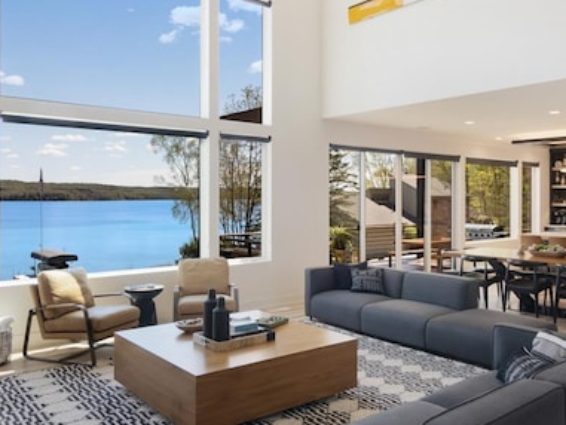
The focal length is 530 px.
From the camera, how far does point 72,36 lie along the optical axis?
6328mm

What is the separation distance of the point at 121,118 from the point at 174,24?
1.57 metres

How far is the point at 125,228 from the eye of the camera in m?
6.71

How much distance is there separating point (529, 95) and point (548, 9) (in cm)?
105

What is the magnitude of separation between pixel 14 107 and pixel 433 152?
6.64 metres

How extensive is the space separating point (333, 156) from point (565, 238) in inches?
156

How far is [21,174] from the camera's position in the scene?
5847 millimetres

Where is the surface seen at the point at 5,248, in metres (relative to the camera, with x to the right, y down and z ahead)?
(-2.86, 0.38, 5.70)

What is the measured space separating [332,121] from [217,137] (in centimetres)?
197

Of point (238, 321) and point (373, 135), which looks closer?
point (238, 321)

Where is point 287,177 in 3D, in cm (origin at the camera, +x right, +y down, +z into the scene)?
(8, -50, 766)

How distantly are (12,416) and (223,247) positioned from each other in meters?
3.70

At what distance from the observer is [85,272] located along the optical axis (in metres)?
5.71

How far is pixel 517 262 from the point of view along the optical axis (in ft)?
21.6

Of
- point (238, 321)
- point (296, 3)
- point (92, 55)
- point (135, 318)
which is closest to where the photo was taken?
point (238, 321)

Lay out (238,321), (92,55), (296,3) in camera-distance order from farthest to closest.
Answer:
(296,3) > (92,55) > (238,321)

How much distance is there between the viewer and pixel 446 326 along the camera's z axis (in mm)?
4814

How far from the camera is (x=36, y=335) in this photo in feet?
18.7

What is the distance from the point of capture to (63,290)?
5278mm

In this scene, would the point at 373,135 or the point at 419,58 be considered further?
the point at 373,135

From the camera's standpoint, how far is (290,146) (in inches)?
301

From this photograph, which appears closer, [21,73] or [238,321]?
[238,321]

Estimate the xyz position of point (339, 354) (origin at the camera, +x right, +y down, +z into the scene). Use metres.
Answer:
(0.43, 1.07, 3.98)
